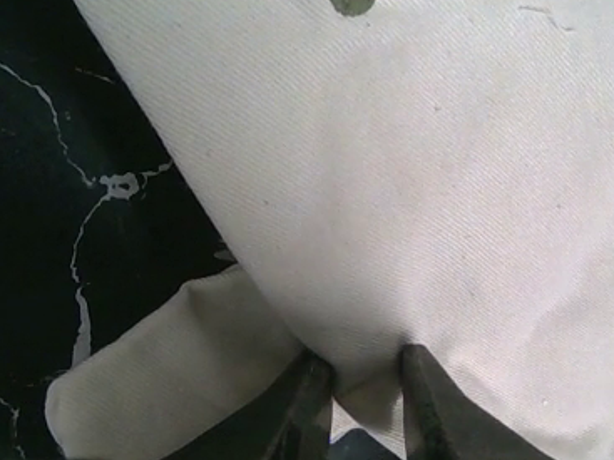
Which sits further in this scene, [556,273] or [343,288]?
[556,273]

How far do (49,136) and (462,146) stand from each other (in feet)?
0.248

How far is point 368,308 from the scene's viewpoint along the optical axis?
132mm

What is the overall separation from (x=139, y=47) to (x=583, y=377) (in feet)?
0.458

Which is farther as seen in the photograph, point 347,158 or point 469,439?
point 347,158

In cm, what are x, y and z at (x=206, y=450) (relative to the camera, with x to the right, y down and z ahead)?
(-1.3, 2.9, 8.5)

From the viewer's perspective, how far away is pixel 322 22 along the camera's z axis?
113 millimetres

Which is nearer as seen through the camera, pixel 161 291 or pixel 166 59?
pixel 166 59

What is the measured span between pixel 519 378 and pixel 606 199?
50 mm

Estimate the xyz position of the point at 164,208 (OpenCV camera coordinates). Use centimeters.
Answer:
(-2.6, -0.4, 12.7)

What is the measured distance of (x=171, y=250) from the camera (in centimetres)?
13.0

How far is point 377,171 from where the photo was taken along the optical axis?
0.125 m

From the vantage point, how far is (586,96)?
14.0 cm

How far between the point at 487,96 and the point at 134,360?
0.087 meters

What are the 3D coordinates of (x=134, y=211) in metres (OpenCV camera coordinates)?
(-0.031, -0.003, 0.125)

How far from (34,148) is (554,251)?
4.46 inches

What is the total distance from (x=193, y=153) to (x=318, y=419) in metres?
0.052

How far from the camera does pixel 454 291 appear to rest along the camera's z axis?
143mm

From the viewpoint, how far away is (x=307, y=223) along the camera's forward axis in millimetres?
123

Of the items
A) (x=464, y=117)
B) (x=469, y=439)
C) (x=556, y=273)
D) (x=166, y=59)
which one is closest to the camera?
(x=469, y=439)

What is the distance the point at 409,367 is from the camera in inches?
4.98

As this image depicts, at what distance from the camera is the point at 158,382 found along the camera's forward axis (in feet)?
0.432

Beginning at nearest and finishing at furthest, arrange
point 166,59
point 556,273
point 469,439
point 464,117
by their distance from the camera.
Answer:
point 469,439
point 166,59
point 464,117
point 556,273
